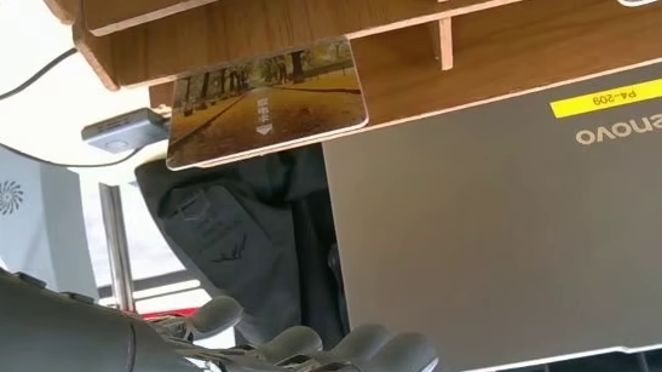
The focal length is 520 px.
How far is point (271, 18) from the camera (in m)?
0.154
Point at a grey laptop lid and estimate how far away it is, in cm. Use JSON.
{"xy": [541, 246], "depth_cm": 28.1}
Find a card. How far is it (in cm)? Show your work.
Location: (257, 107)
Endpoints: (171, 126), (358, 81)
Apparent size = √((358 − 171)² + (126 − 81)²) = 192 px
Real size ≈ 5.3 cm
Depth = focal length × real size ÷ apparent size = 520 × 5.3 ÷ 192 = 14.4 cm
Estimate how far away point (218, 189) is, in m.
0.545
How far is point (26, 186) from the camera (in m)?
1.339
